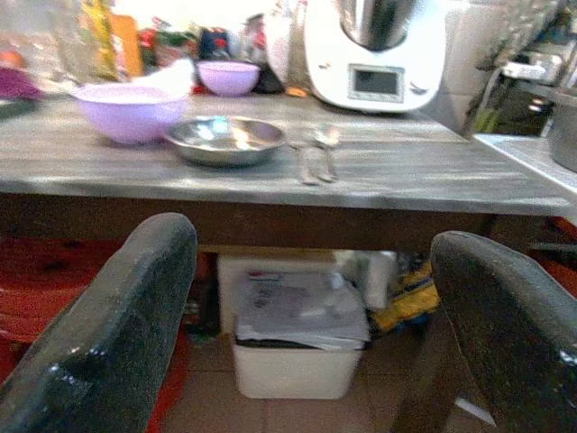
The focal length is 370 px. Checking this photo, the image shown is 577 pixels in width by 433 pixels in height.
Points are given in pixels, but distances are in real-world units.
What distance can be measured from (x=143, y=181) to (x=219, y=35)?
644 millimetres

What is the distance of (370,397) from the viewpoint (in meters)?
0.994

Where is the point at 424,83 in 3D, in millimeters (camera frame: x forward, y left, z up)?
(755, -268, 272)

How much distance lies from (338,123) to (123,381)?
67.8 centimetres

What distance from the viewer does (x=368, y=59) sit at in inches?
30.20

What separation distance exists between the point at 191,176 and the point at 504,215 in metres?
0.370

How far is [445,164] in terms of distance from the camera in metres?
0.521

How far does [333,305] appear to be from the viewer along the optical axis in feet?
2.976

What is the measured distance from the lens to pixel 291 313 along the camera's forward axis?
88.1 cm

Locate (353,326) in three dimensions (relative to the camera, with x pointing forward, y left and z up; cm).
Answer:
(86.3, -14.1, -25.9)

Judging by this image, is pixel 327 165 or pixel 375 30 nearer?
pixel 327 165

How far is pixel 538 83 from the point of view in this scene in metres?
0.805

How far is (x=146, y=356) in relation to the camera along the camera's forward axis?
68 mm

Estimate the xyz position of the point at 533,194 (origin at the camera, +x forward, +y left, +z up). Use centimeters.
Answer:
(44.8, -29.2, 2.6)

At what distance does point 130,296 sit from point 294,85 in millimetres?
980

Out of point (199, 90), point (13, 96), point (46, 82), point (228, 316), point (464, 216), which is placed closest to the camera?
point (464, 216)

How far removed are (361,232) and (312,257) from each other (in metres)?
0.602

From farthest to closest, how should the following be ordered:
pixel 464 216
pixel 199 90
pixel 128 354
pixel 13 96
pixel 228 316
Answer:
pixel 228 316
pixel 199 90
pixel 13 96
pixel 464 216
pixel 128 354

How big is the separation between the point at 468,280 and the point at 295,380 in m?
0.936

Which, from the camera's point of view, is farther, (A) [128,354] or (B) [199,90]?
(B) [199,90]

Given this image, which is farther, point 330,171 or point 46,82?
point 46,82

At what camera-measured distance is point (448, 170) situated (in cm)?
50.2

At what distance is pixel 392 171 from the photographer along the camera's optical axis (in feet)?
1.569
